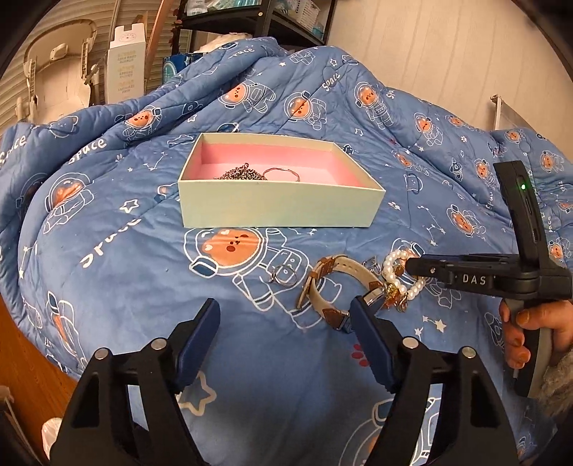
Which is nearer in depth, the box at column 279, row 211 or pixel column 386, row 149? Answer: The box at column 279, row 211.
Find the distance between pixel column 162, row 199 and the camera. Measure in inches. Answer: Approx. 8.3 inches.
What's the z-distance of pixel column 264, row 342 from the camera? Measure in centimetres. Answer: Approx. 12.5 centimetres.
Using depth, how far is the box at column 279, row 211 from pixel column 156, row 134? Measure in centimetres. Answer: Approx. 33.5 centimetres.
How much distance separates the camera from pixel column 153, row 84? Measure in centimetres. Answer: Approx. 111.7 centimetres.
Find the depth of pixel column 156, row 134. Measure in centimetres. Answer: Approx. 33.6 centimetres.
